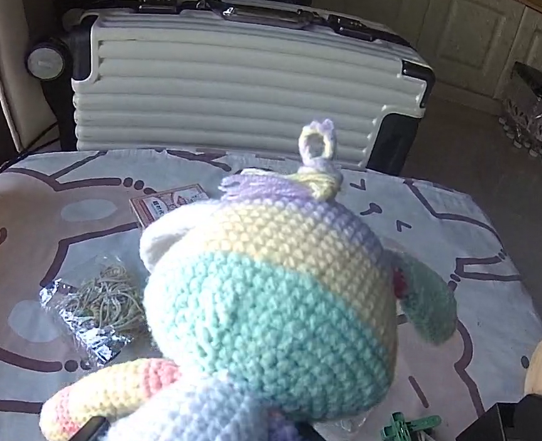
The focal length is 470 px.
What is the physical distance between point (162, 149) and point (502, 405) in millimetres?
506

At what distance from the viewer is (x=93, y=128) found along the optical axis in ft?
1.954

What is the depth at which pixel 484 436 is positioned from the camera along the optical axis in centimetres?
33.3

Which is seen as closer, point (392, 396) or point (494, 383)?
point (392, 396)

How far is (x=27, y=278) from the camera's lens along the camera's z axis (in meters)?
0.431

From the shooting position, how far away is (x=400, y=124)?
647 mm

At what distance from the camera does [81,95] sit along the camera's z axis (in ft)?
1.836

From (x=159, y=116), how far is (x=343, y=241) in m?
0.507

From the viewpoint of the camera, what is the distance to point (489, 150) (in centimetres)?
132.4

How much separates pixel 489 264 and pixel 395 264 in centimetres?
49.3

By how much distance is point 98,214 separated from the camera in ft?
1.709

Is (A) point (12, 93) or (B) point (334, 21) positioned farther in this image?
(B) point (334, 21)

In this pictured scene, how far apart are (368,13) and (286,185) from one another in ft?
4.504

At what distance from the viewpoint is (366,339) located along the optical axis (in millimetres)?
129

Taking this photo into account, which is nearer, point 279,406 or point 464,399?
point 279,406

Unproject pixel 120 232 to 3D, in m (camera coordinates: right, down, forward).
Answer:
(-0.165, 0.011, 0.502)

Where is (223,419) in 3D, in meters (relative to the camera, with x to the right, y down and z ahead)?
(-0.011, 0.049, 0.110)

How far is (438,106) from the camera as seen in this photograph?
1.469m

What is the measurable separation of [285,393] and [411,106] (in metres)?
0.582

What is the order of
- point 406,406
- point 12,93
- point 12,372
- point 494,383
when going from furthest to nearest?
point 12,93
point 494,383
point 406,406
point 12,372

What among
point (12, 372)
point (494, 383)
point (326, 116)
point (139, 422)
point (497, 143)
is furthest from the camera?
point (497, 143)

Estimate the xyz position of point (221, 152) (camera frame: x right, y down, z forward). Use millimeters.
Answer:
(-65, -93, 632)

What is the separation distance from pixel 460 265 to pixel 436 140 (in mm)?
784
